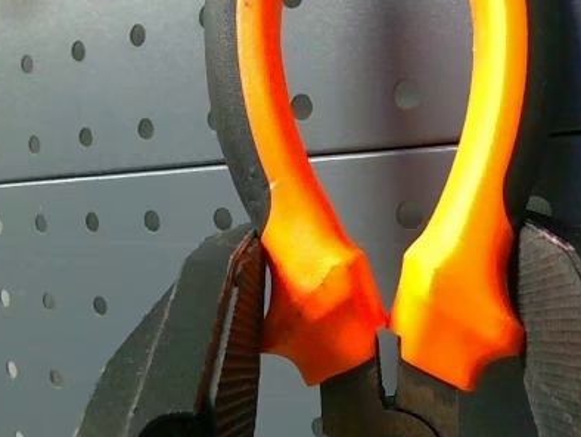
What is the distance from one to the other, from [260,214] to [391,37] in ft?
0.20

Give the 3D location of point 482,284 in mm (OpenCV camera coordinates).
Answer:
(27, 9, 82)

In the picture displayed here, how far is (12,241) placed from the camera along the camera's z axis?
207mm

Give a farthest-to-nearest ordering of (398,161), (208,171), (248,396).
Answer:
(208,171) → (398,161) → (248,396)

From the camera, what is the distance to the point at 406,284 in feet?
0.28

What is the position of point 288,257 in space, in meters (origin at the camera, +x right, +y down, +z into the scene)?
(0.000, 0.006, 0.086)

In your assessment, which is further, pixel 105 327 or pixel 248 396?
pixel 105 327

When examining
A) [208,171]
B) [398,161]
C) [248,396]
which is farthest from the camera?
[208,171]

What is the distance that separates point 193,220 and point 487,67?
0.319ft

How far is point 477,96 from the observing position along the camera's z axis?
8.6cm

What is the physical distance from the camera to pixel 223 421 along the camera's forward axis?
6.6cm

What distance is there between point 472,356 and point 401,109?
6.1 cm

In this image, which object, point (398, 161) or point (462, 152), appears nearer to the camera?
point (462, 152)

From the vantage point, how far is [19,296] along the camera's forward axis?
0.21 metres

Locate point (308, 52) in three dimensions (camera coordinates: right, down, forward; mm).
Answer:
(4, -39, 136)

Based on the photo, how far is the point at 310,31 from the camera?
0.441 ft

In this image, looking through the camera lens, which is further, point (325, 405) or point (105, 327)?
point (105, 327)

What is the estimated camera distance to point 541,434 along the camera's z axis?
0.253ft

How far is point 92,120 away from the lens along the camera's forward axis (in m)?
0.18

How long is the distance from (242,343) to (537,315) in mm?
41

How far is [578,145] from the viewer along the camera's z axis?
4.11 inches

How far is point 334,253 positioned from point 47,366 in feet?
0.51

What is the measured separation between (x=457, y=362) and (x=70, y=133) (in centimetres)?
14.4
